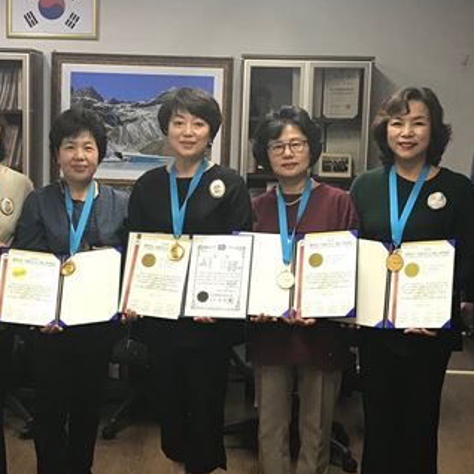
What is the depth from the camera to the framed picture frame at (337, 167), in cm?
575.4
